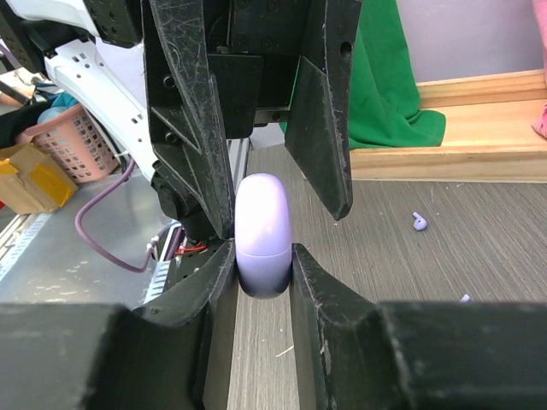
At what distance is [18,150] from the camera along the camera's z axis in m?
0.701

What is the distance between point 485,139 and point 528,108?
0.108m

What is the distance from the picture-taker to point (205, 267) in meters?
0.110

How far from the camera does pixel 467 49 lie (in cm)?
64.0

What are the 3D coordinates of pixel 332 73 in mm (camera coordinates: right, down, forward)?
(30, -64, 158)

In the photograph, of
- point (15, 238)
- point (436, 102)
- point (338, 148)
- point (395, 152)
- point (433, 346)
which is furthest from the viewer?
point (15, 238)

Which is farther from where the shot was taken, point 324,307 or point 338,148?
point 338,148

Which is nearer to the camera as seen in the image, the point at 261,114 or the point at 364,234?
the point at 261,114

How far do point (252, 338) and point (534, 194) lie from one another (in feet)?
1.305

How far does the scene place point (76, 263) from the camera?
1.939ft

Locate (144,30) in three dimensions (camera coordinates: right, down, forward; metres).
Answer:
(-0.054, -0.077, 0.143)

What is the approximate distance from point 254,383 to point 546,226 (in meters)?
0.375

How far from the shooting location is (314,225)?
19.55 inches

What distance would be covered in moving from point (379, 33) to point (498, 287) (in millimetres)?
424

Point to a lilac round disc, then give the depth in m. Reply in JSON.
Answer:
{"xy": [262, 226], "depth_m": 0.115}

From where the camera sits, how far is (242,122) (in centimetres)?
19.5

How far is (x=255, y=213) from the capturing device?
0.388 ft

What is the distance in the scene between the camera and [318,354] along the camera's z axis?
2.37 inches
